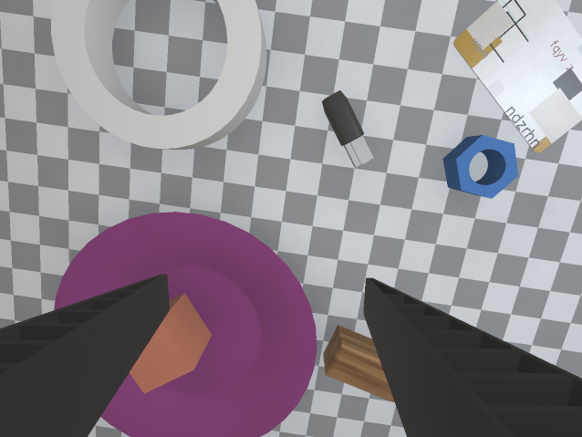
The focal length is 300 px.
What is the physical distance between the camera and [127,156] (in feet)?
0.643

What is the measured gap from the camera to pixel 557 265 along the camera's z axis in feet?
0.655

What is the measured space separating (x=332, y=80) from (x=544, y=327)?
21.8cm

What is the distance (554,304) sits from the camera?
8.07 inches

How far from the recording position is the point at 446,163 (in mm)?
185

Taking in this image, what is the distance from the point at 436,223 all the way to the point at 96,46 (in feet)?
0.745

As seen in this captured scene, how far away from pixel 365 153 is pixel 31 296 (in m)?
0.252

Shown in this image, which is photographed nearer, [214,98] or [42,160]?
[214,98]

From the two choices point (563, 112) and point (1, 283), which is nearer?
point (563, 112)

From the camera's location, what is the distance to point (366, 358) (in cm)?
19.1

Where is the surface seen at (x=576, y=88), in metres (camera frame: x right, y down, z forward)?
(0.167, -0.076, 0.177)

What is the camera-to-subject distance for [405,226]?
0.650 ft

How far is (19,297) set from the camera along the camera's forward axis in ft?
0.719

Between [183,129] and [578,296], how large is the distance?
273 millimetres

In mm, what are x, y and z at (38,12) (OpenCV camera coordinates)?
(-150, -123, 181)

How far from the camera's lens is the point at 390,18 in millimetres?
174
